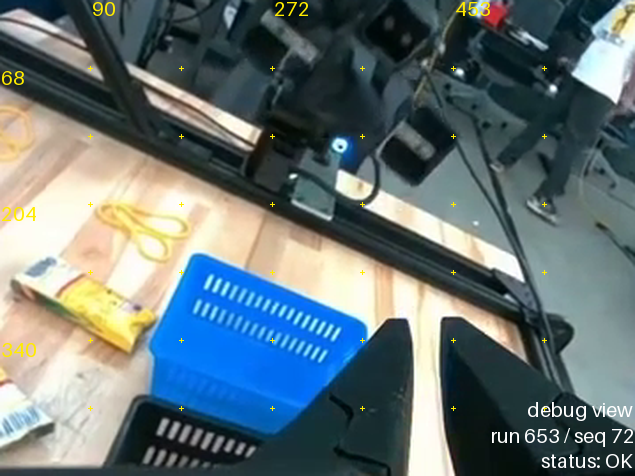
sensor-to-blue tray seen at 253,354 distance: 18.9 in
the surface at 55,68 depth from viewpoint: 25.6 in
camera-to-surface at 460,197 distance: 124.1 in
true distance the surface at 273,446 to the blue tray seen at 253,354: 16.7 in
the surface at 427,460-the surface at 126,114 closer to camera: The surface at 427,460
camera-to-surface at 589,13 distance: 148.9 in
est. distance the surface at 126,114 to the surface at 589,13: 158.8 in
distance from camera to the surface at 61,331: 16.5 in
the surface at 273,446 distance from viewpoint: 2.5 in
